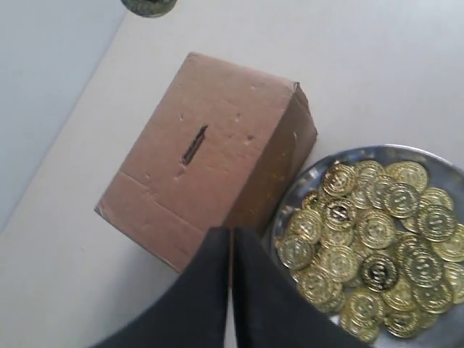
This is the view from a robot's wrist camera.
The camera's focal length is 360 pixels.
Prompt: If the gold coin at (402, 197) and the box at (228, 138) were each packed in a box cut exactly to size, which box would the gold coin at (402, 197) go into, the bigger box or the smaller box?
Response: The smaller box

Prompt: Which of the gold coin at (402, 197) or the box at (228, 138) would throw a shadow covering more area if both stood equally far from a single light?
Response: The box

